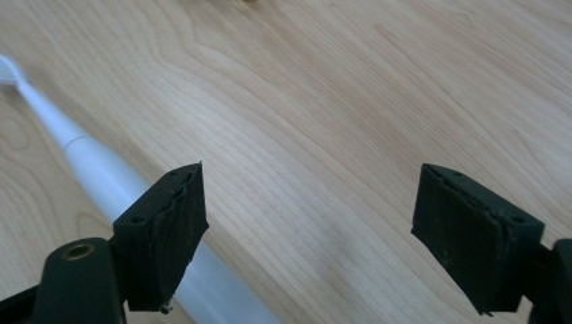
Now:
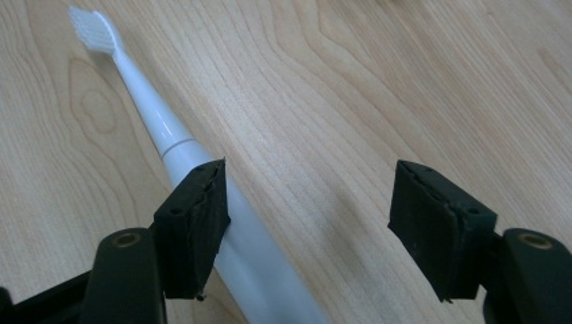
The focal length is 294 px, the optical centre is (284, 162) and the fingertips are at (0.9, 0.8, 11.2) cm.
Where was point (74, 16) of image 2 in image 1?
out of view
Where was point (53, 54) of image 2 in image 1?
out of view
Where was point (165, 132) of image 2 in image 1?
[63, 134]
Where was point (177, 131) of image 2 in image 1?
[73, 131]
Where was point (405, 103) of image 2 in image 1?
[271, 82]
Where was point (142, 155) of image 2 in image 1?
[53, 161]
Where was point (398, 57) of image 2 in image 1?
[262, 49]
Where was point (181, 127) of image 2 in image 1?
[77, 128]
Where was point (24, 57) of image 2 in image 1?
out of view
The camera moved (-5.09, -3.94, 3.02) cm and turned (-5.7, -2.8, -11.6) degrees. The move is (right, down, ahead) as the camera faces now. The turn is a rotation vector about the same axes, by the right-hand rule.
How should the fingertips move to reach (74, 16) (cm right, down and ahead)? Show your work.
Match in image 1: out of view, so can't triangulate
Depth by eye ~ 14.3 cm
Right of the camera = (x - centre x) * depth / focal length = (74 - 284) * 14.3 / 294 = -10.2 cm
Down from the camera = (y - centre y) * depth / focal length = (16 - 162) * 14.3 / 294 = -7.1 cm
Offset = (right, down, depth) - fingertips = (-10.2, -7.1, 14.3) - (0.9, 0.8, 11.2) = (-11.1, -7.9, 3.1) cm
Between the fingers? no
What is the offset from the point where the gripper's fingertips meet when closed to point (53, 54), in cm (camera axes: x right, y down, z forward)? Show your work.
Match in image 1: out of view, so can't triangulate
Depth by eye ~ 14.9 cm
Right of the camera ~ -11.9 cm
Down from the camera ~ -5.5 cm
Offset = (right, down, depth) - fingertips = (-11.9, -5.5, 14.9) - (0.9, 0.8, 11.2) = (-12.8, -6.3, 3.7) cm
Between the fingers? no
